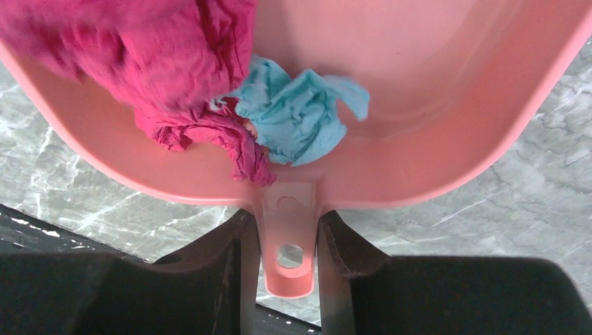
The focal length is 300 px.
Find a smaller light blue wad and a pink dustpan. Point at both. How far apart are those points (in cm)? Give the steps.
Smaller light blue wad: at (288, 106), depth ≈ 10.5 cm
Pink dustpan: at (459, 62), depth ≈ 10.7 cm
Gap in the image plane ≈ 6.3 cm
Depth gap = 10.7 - 10.5 = 0.2 cm
Distance = √(gap in the image plane² + depth gap²) = √(6.3² + 0.2²) = 6.3 cm
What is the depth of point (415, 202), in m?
0.112
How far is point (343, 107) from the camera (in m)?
0.122
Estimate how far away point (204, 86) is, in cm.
7.9
